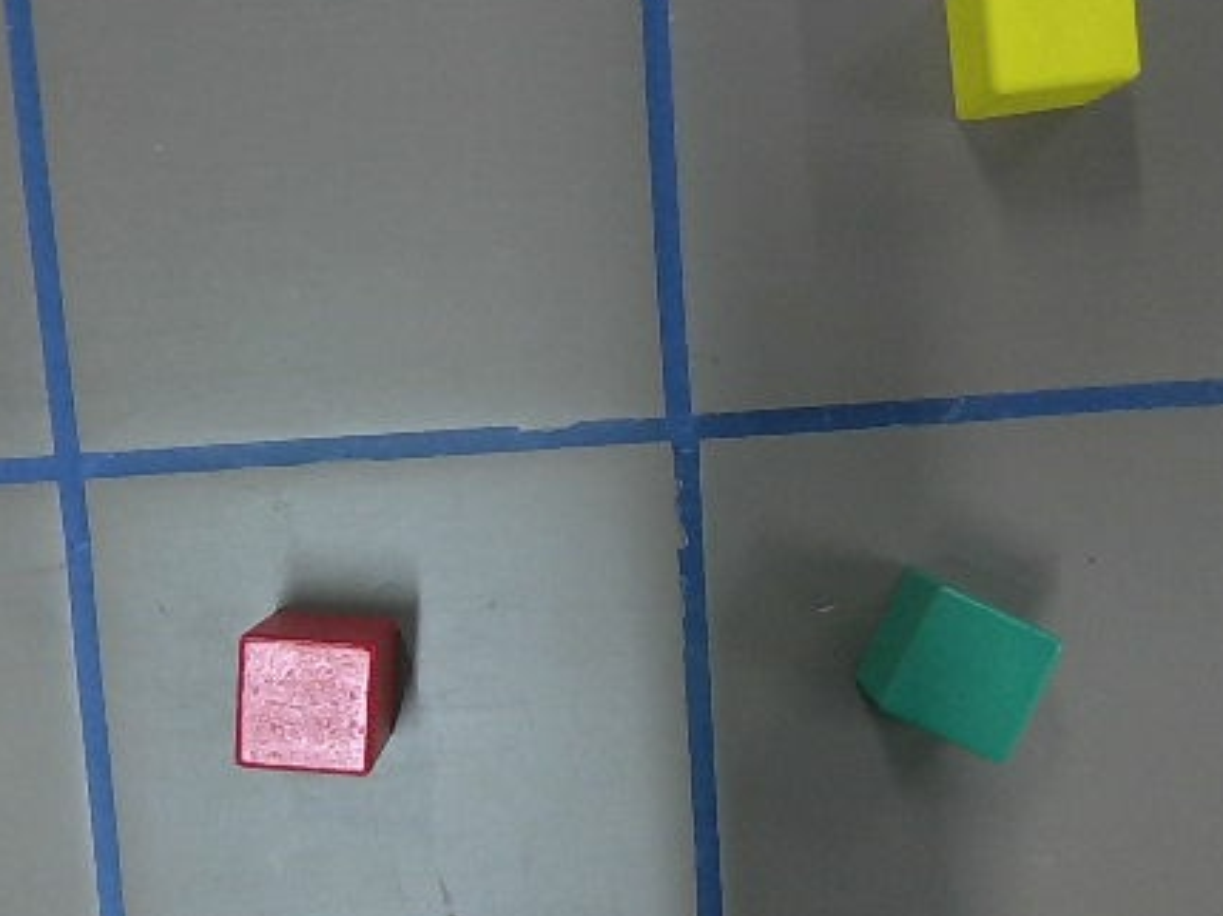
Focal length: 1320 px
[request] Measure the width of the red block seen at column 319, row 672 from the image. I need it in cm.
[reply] 6
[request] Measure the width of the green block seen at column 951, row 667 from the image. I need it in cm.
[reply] 6
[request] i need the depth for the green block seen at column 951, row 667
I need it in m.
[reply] 0.47
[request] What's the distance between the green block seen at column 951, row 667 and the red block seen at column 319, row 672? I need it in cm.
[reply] 23
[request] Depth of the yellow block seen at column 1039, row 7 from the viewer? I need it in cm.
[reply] 44
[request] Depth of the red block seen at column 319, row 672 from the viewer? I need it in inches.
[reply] 19
